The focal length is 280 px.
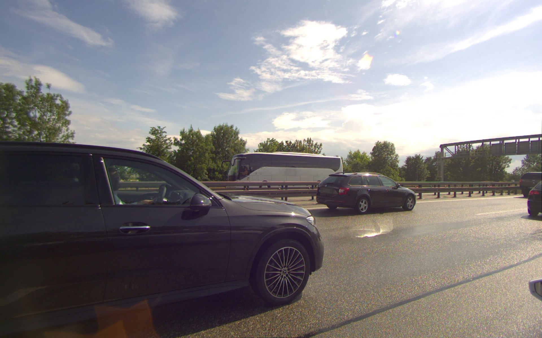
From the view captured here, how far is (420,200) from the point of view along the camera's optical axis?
14.5 m

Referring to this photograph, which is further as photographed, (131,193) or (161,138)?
(161,138)

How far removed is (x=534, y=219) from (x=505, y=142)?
49.9m

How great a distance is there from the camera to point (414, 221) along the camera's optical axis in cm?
827

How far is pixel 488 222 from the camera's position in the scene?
8.19m

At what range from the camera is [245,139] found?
43.6 m

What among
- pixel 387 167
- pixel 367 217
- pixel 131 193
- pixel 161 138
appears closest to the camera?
pixel 131 193

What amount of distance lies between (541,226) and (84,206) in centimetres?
1117

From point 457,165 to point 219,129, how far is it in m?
60.5

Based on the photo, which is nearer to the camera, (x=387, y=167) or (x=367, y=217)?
(x=367, y=217)

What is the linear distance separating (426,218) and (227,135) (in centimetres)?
3524

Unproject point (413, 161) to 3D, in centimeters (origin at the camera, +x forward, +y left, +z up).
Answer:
(7206, -3653, 232)

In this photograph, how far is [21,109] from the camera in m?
30.4

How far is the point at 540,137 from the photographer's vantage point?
43.8 m

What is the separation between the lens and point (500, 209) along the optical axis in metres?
11.5

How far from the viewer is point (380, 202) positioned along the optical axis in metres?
10.5

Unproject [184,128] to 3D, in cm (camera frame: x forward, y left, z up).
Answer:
(3609, 1145, 533)

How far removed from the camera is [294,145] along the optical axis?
42107 millimetres

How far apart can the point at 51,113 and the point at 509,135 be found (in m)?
65.9

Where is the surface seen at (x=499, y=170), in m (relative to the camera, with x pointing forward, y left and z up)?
(74.53, -60.61, 0.07)

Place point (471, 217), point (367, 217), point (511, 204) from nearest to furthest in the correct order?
point (367, 217) → point (471, 217) → point (511, 204)

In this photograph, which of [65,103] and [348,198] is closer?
[348,198]

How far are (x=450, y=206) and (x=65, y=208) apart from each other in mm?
13654
